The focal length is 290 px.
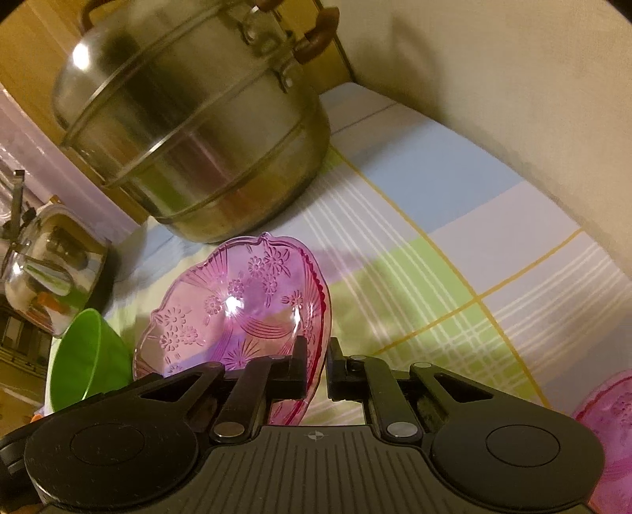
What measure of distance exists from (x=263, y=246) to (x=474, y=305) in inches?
5.93

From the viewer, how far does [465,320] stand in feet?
0.59

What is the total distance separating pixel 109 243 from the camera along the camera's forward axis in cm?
47.1

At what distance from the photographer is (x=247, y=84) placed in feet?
0.68

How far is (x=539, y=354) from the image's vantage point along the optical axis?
0.470 ft

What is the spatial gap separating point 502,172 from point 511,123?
0.05 metres

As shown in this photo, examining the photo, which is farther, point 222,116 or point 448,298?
point 222,116

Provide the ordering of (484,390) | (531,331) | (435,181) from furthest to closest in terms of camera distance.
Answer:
(435,181), (531,331), (484,390)

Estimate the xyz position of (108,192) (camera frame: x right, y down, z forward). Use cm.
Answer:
(-38.8, -15.4, 44.5)

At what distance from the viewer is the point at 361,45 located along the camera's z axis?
1.139ft

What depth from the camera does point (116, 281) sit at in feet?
1.44

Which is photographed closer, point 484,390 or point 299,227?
point 484,390

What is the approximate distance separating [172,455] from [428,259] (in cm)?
21.0

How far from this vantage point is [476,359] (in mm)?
164

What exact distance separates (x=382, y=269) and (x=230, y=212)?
15.7 centimetres

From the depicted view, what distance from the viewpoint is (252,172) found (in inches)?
10.30

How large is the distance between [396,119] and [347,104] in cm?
10.7

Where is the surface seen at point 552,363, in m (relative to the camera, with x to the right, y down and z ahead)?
(0.149, 0.056, 0.136)

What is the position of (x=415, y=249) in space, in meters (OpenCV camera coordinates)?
(0.080, -0.020, 0.225)

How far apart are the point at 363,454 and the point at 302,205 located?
28.4 cm

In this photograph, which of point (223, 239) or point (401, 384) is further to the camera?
point (223, 239)

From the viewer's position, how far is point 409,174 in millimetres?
268

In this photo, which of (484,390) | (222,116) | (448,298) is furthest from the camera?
(222,116)
